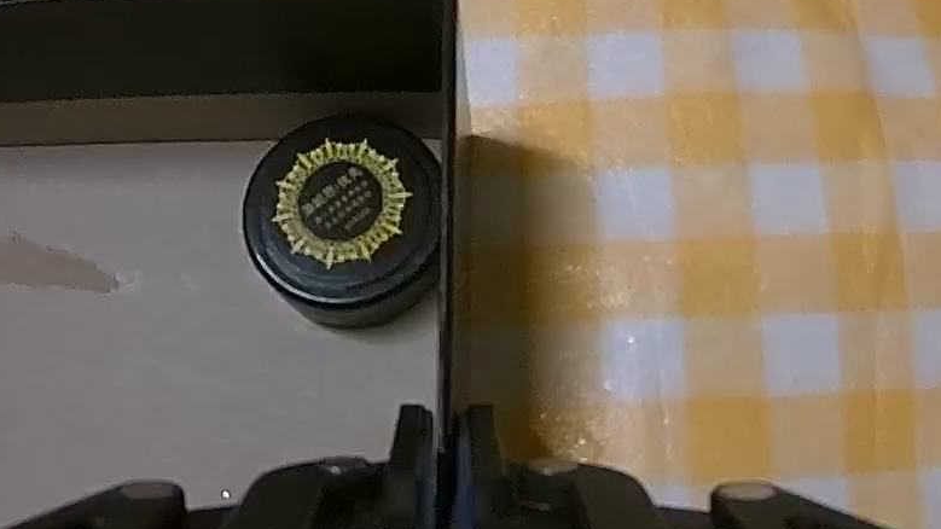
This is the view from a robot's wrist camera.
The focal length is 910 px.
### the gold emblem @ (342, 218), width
0.026 metres

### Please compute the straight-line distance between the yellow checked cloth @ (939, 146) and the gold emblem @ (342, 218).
0.148 metres

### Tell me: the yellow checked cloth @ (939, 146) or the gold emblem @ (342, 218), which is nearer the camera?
the gold emblem

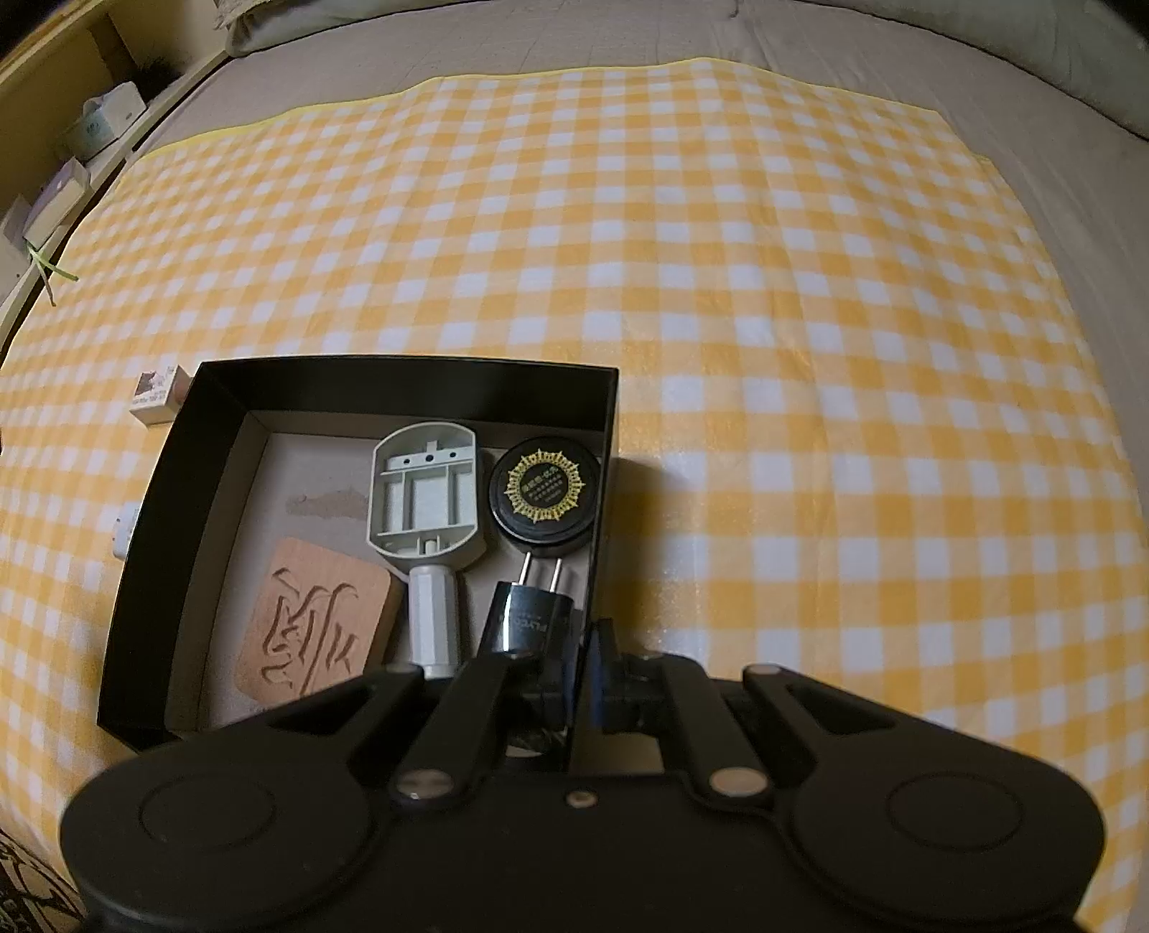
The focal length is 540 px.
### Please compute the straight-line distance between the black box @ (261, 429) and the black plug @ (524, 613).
0.183 metres

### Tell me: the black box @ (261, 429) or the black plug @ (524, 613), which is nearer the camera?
the black plug

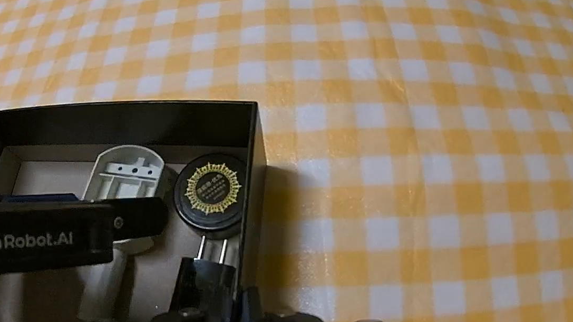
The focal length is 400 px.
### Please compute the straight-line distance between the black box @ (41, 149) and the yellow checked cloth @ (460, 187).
0.297 metres

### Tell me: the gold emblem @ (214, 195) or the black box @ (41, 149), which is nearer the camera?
the gold emblem

